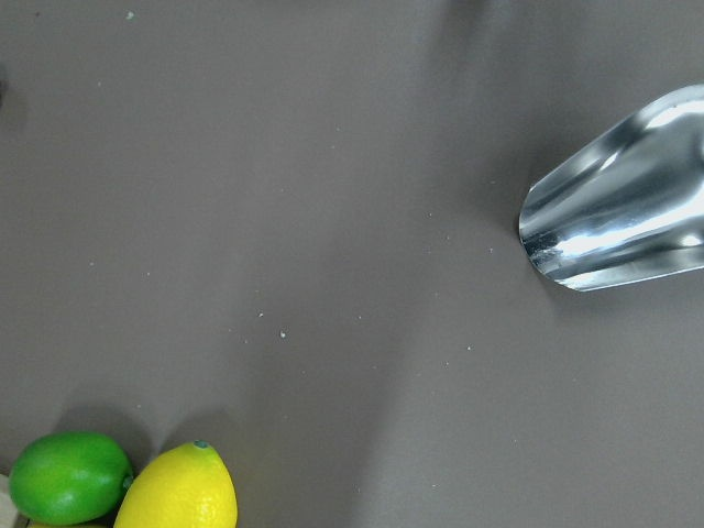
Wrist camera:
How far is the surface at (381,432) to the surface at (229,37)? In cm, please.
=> Measured in 3D, the distance from the surface at (381,432) to the surface at (229,37) is 28.4 cm.
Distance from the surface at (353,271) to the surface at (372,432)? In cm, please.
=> The actual distance between the surface at (372,432) and the surface at (353,271) is close to 10.4 cm.
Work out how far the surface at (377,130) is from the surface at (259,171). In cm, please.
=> From the surface at (377,130) to the surface at (259,171) it is 8.4 cm.
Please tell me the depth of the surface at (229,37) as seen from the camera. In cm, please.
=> The z-distance from the camera to the surface at (229,37) is 35.0 cm.
